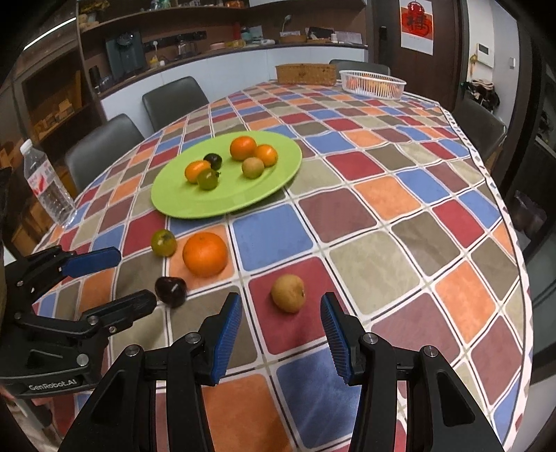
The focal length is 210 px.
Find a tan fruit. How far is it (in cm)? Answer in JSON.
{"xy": [288, 293], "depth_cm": 14.7}
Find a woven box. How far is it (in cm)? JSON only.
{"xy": [306, 74], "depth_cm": 70.6}
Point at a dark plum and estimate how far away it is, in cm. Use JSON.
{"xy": [171, 291], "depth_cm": 15.7}
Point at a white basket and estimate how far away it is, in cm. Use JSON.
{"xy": [373, 83], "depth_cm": 55.1}
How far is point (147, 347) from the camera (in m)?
0.14
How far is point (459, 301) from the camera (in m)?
0.14
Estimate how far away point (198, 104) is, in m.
0.99
